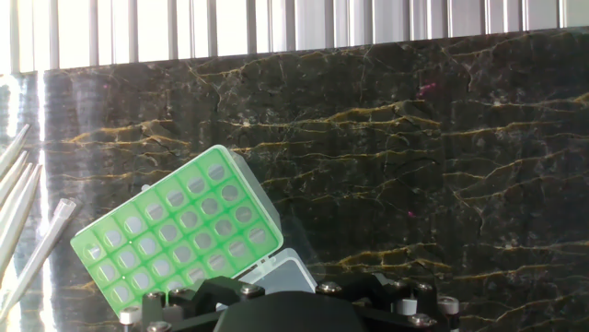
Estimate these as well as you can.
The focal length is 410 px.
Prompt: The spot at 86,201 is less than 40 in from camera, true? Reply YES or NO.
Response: YES.

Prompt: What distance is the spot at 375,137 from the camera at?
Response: Approximately 16.6 in.

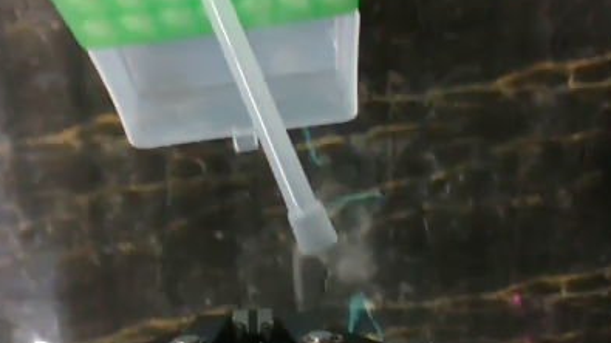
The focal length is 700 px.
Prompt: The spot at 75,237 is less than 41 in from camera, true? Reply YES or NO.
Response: YES.

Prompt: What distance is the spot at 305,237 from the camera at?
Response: Approximately 10.3 in.

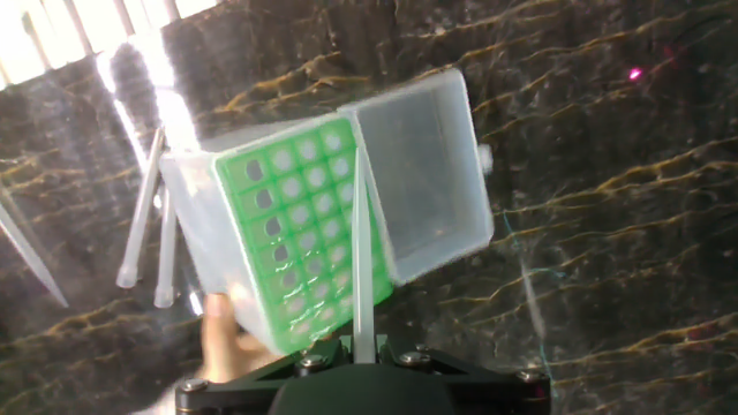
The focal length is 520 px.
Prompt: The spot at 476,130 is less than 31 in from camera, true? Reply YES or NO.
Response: YES.

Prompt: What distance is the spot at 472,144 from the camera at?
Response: Approximately 15.3 in.

